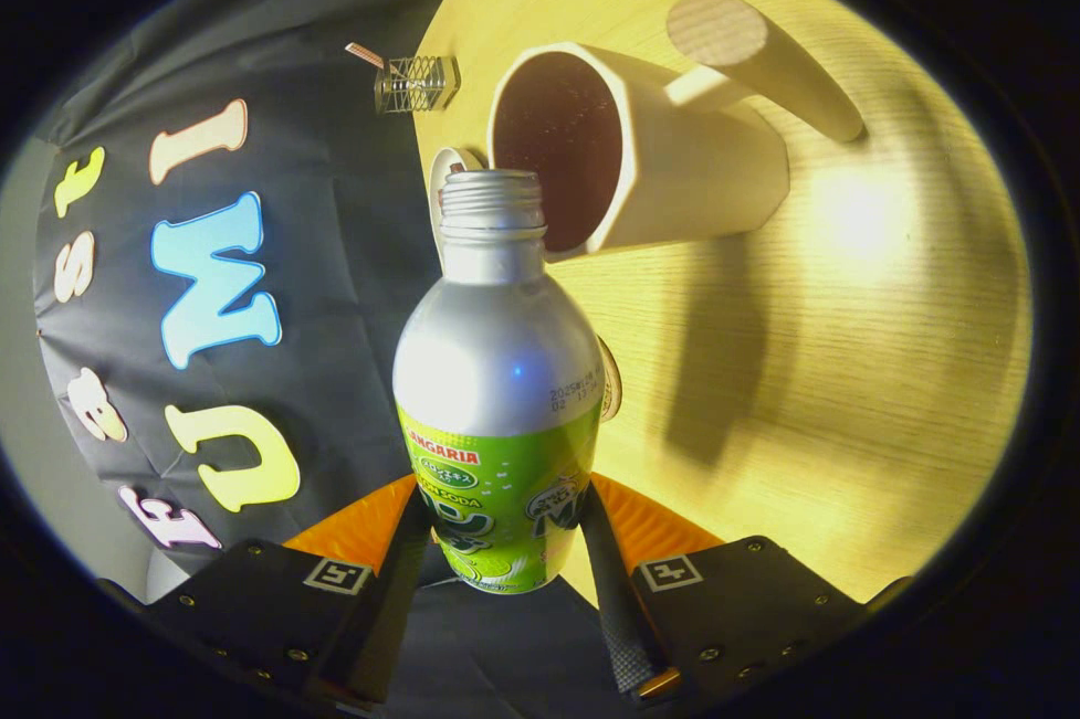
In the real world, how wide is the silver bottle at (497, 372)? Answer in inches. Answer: roughly 2 inches
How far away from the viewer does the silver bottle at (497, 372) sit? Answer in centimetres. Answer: roughly 8 centimetres
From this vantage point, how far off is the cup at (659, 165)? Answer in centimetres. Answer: roughly 8 centimetres
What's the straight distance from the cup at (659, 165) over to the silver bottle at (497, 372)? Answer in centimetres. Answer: roughly 8 centimetres
